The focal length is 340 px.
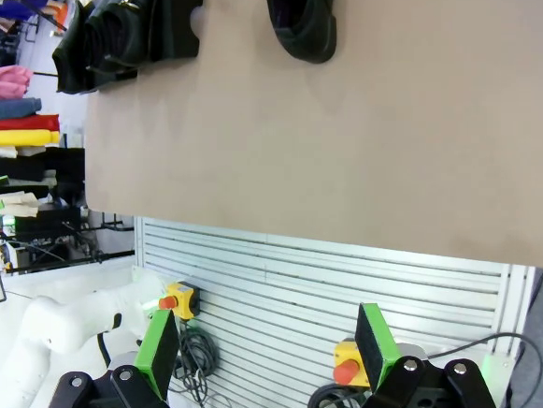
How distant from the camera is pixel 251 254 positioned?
0.76 m

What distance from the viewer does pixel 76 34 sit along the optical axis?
708 mm

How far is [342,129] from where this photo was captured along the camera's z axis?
18.49 inches

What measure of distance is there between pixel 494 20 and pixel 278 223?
0.45 m

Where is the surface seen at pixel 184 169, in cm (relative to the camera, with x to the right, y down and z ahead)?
(-17.4, -6.9, 66.8)

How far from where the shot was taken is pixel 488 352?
458mm

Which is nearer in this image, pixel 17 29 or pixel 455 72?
pixel 455 72

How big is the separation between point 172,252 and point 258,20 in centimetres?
65.6

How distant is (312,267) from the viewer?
26.35 inches

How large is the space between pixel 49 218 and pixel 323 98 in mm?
2782

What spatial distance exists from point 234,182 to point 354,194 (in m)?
0.22

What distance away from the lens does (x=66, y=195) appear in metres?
2.91

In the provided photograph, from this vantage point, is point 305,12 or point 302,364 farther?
point 302,364

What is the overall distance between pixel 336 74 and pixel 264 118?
5.63 inches

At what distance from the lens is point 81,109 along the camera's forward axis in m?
2.82

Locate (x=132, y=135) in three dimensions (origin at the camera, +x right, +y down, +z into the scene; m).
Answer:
(-0.340, -0.171, 0.776)

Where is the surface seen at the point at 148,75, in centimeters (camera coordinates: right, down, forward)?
(-28.8, -30.6, 72.9)

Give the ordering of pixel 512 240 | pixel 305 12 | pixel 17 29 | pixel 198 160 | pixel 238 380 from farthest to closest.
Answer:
1. pixel 17 29
2. pixel 238 380
3. pixel 198 160
4. pixel 305 12
5. pixel 512 240

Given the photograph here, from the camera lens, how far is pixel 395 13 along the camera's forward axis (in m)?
0.40

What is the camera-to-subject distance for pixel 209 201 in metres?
0.63

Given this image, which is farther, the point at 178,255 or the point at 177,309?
the point at 178,255

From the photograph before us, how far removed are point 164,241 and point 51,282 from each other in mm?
492

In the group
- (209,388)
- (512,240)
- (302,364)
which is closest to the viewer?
(512,240)
